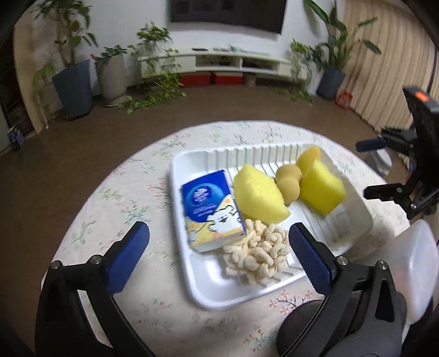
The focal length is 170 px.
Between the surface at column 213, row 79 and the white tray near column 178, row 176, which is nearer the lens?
The white tray near column 178, row 176 is nearer.
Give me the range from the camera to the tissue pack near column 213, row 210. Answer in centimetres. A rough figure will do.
Estimated at 16 centimetres.
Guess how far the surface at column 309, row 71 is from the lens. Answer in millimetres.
Its depth is about 1674 millimetres.
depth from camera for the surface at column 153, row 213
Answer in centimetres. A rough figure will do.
It's 19 centimetres away.
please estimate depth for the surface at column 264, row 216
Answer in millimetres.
Maybe 175 millimetres.
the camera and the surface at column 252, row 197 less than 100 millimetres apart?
nope
